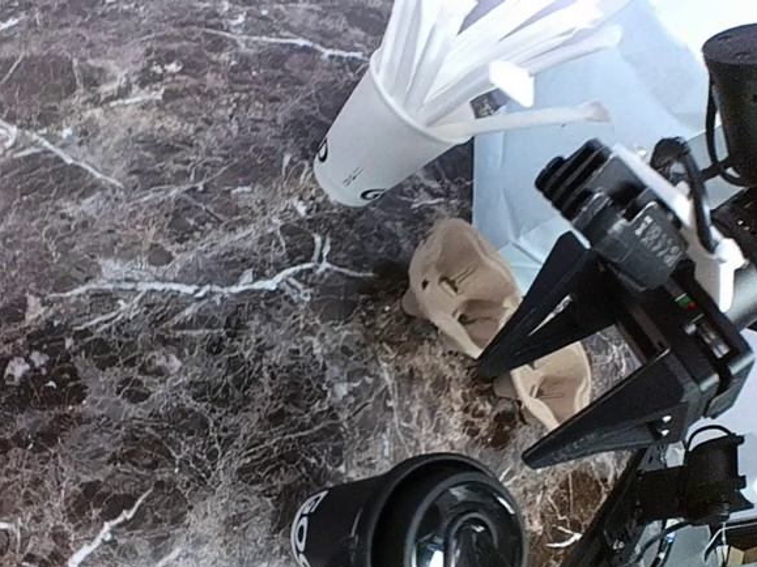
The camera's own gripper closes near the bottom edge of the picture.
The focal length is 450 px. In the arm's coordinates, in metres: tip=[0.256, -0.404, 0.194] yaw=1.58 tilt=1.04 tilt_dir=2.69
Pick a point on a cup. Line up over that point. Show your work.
Cup: at (373, 146)
Where the gripper would land: (226, 527)
Error right in the image ≈ 0.040 m
Error up in the image ≈ 0.237 m
Image right, in the arm's axes = (cos(yaw), sin(yaw)) = (cos(1.58), sin(1.58)) = (-0.009, 1.000)
Image up, in the arm's axes = (-sin(yaw), cos(yaw)) = (-1.000, -0.009)
Move = error right × image right + error up × image up = 0.040 × (-0.009, 1.000) + 0.237 × (-1.000, -0.009) = (-0.237, 0.038) m
Goal = tip + move = (0.256, -0.404) + (-0.237, 0.038) = (0.019, -0.366) m
Distance to move = √((-0.237)² + 0.038²) = 0.240 m
Lined up before moving (within 0.02 m)? 0.240 ≥ 0.02, so no
